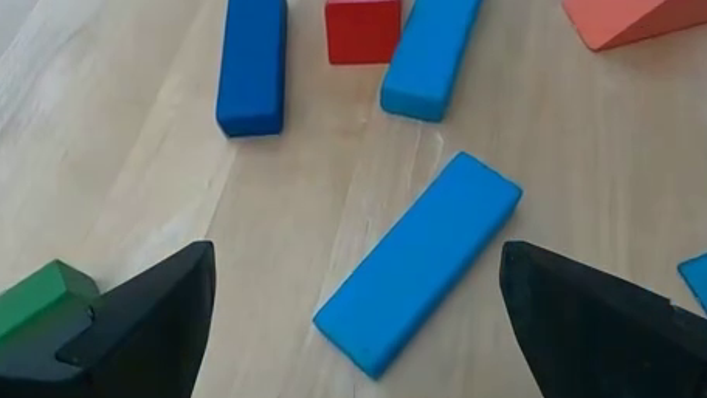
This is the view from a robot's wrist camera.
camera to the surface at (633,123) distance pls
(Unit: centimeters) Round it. About 19 centimeters.
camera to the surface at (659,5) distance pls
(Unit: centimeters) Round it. About 19 centimeters.
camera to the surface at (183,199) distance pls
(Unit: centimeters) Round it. About 19 centimeters.
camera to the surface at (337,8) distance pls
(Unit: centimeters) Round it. About 19 centimeters.
